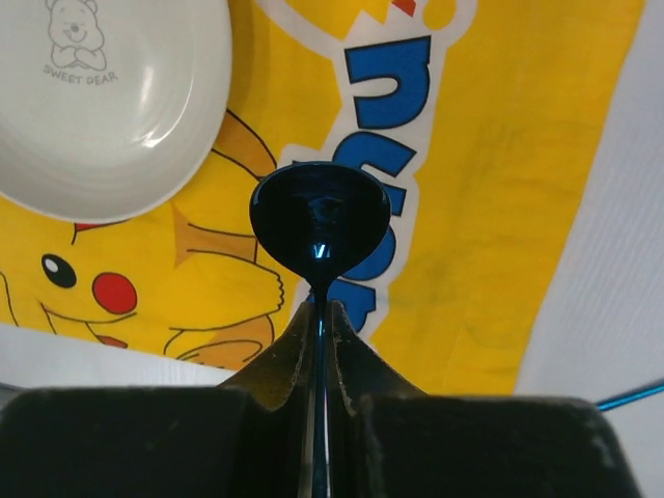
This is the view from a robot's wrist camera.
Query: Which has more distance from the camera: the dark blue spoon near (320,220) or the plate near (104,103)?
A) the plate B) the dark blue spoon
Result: A)
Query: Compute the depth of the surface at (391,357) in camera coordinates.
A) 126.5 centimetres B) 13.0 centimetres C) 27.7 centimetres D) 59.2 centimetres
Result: C)
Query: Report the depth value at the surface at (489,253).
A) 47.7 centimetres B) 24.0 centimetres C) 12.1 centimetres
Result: B)
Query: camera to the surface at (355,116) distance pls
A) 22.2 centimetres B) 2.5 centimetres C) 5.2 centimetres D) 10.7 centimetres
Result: A)
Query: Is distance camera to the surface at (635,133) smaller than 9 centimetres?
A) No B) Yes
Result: A)
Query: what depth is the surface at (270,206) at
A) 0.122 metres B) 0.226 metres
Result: A)
